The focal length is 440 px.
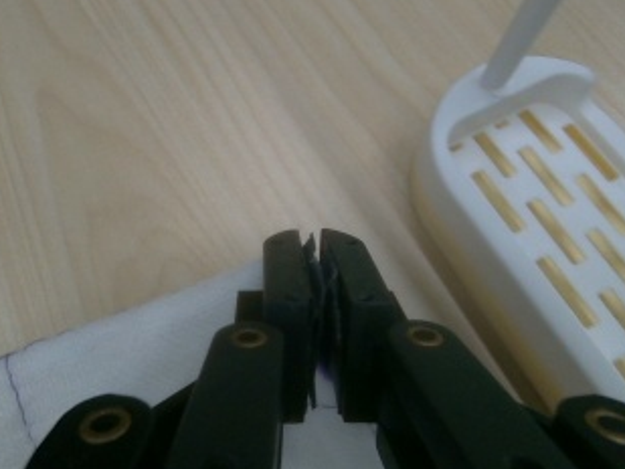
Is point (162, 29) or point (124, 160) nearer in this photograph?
point (124, 160)

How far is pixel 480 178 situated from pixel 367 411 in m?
0.089

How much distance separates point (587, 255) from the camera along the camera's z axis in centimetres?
13.4

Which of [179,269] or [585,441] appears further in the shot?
[179,269]

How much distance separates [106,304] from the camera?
0.429 feet

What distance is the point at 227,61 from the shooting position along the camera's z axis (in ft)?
0.542

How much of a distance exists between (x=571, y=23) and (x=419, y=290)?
0.417ft

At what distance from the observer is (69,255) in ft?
0.443

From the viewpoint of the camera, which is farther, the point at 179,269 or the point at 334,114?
the point at 334,114

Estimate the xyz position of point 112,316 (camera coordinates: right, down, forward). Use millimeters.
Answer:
(-59, 24, 124)

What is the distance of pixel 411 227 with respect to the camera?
147 mm

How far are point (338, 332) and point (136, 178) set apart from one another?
0.326ft

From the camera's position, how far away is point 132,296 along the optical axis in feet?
0.434

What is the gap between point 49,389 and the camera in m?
0.093

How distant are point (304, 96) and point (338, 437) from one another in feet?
0.381

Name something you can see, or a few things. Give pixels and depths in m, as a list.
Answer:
- cloth [146, 358]: 0.100 m

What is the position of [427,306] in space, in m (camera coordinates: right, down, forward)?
(0.035, 0.022, 0.138)

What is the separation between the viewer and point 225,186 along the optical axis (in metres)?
0.147
